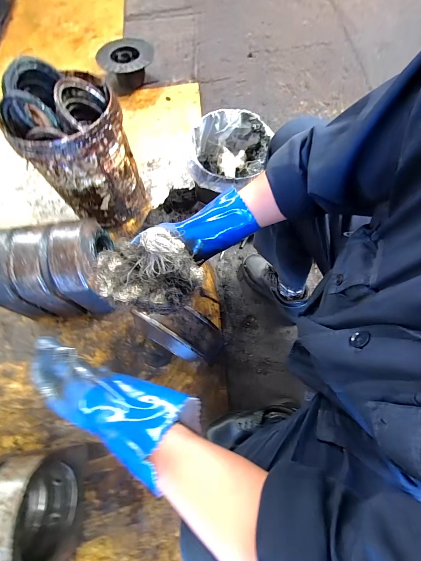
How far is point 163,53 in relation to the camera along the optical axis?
133.4cm

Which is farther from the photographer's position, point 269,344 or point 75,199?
point 75,199

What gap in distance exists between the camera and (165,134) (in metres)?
1.127

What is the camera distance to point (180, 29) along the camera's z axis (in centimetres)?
146.4

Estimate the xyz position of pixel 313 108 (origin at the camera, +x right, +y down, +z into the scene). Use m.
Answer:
(0.457, -0.741, 1.189)

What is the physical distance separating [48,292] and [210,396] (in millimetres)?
501

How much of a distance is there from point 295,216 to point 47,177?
0.725 m

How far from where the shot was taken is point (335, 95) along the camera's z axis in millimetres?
1206

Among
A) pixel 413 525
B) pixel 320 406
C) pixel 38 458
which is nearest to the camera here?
pixel 413 525

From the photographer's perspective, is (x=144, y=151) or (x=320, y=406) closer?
(x=320, y=406)

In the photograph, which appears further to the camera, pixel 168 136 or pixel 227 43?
pixel 227 43

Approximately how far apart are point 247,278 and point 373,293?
21.73 inches

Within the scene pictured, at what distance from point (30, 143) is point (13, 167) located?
55.7 cm

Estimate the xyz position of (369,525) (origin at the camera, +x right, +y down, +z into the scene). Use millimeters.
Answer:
(107, 165, 150)

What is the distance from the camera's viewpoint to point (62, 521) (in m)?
0.526

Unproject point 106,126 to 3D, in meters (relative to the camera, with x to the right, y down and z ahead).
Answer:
(-0.259, -0.376, 0.698)

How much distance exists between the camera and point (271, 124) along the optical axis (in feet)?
3.784

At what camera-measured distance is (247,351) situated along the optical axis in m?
0.729

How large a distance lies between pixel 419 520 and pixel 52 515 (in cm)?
72.6

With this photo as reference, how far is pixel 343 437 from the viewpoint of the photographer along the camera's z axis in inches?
11.78

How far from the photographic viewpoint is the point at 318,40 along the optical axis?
140.7 cm

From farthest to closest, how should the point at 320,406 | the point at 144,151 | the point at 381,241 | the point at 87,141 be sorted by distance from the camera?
the point at 144,151
the point at 87,141
the point at 320,406
the point at 381,241

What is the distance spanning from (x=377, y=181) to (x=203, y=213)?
0.228m
